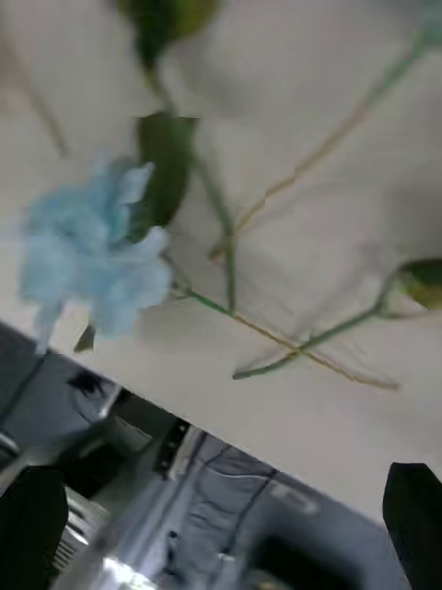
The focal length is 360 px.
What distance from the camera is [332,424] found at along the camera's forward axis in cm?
32.5

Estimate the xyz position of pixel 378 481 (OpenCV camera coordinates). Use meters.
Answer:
(0.154, 0.176, 0.340)

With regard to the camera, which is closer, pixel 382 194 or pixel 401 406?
pixel 382 194

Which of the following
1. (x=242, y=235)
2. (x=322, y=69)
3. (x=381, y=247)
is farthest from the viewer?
(x=242, y=235)

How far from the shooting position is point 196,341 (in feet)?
1.127

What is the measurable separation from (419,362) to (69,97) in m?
0.313

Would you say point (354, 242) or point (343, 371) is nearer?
point (354, 242)

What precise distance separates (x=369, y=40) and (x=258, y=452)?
1.224 feet

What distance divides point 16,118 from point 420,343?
0.352 metres

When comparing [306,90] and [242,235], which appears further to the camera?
[242,235]

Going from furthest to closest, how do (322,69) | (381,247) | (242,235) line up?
(242,235), (381,247), (322,69)

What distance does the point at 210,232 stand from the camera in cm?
27.0

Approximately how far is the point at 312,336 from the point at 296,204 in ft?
0.347

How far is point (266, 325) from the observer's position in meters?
0.295

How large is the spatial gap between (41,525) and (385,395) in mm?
263

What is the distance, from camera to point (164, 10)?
0.621 feet

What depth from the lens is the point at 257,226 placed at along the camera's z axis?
0.822 ft

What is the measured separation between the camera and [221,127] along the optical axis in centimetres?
22.4

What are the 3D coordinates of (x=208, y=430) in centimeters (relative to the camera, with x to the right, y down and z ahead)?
(-0.9, 15.6, 41.9)

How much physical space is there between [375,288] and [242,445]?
0.828ft

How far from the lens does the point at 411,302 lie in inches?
9.17

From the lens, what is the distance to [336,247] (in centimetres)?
23.4

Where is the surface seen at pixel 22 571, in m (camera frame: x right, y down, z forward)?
(-0.042, 0.060, 0.078)
